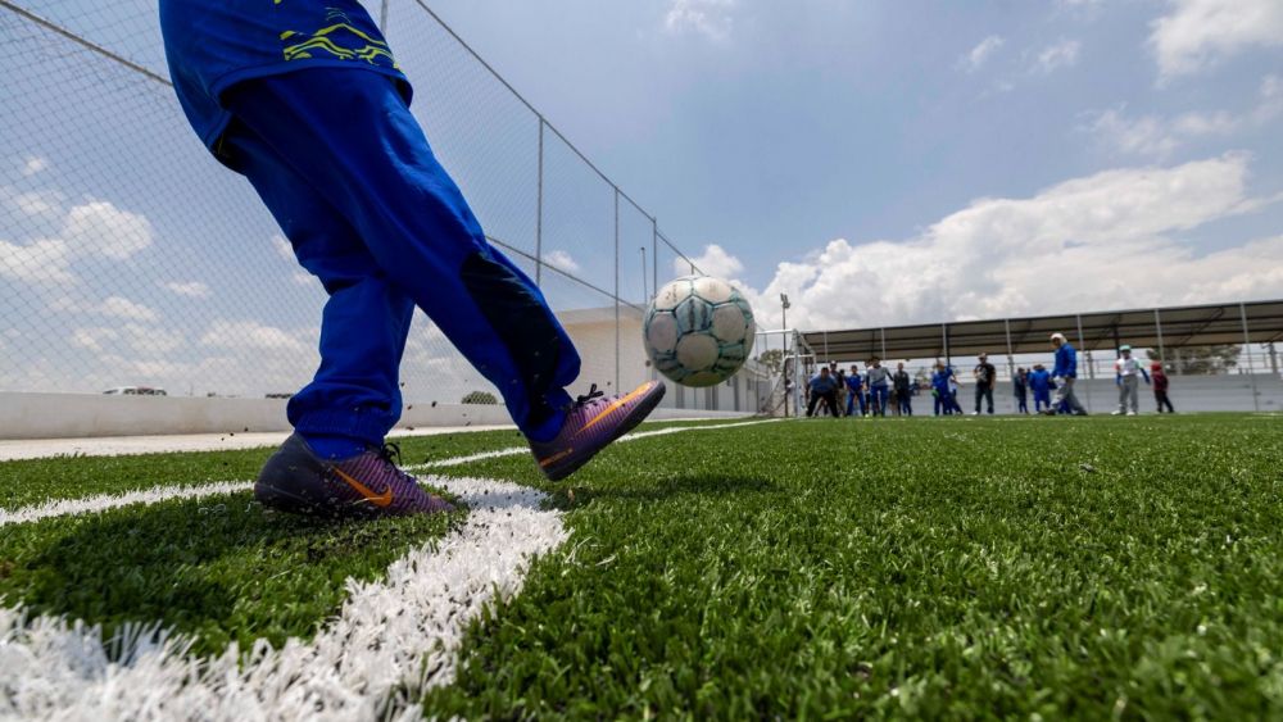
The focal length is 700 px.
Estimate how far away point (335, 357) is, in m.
0.576
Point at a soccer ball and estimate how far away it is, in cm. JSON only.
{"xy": [698, 331], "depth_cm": 136.8}
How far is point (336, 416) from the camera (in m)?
0.559
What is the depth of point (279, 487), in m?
0.532
